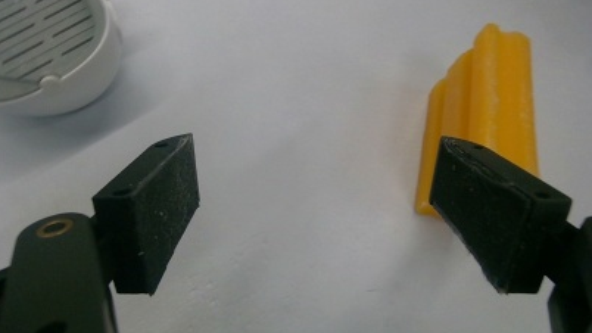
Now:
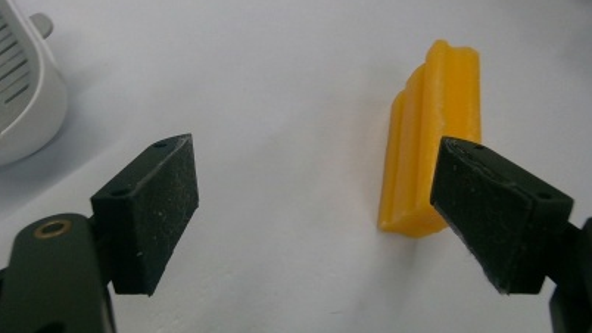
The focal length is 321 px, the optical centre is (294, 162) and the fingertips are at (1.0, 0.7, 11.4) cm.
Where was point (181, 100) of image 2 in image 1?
[224, 74]
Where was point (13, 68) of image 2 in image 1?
[74, 23]
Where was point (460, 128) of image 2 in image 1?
[513, 107]
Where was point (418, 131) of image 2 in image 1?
[467, 112]
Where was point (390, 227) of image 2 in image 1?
[429, 209]
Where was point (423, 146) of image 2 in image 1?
[473, 123]
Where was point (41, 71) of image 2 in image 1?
[107, 26]
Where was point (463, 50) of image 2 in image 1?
[513, 35]
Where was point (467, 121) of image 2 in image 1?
[520, 100]
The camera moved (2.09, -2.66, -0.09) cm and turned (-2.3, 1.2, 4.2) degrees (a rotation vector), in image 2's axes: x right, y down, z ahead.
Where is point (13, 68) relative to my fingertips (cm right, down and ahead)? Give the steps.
Same point in image 1: (74, 23)
Lens distortion: small
Without the rotation = (74, 23) rotated by (2.3, -1.2, -4.2) degrees = (49, 23)
Shift in y = 23 − 68 = -45 px
Pixels from centre = 23 − 162 = -139 px
Depth = (focal length × move down − pixels from centre × move ahead) / shift = (321 × (-2.66) − (-139) × (-0.09)) / (-45) = (-853.86 − 12.51) / (-45) = -866.37 / (-45) = 19.3 cm
Right of the camera ≈ -17.1 cm
Down from the camera ≈ -5.7 cm
Offset = (right, down, depth) − fingertips = (-17.1, -5.7, 19.3) − (1.0, 0.7, 11.4) = (-18.1, -6.4, 7.9) cm
Between the fingers? no
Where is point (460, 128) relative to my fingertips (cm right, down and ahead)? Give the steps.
Same point in image 1: (513, 107)
Lens distortion: small
Without the rotation = (513, 107) rotated by (2.3, -1.2, -4.2) degrees = (500, 79)
Shift in y = 79 − 128 = -49 px
Pixels from centre = 79 − 162 = -83 px
Depth = (focal length × move down − pixels from centre × move ahead) / shift = (321 × (-2.66) − (-83) × (-0.09)) / (-49) = (-853.86 − 7.47) / (-49) = -861.33 / (-49) = 17.6 cm
Right of the camera = (x − centre x) × depth / focal length = (460 − 294) × 17.6 / 321 = 9.1 cm
Down from the camera = (y − centre y) × depth / focal length = (128 − 162) × 17.6 / 321 = -1.9 cm
Offset = (right, down, depth) − fingertips = (9.1, -1.9, 17.6) − (1.0, 0.7, 11.4) = (8.1, -2.6, 6.2) cm
Between the fingers? no
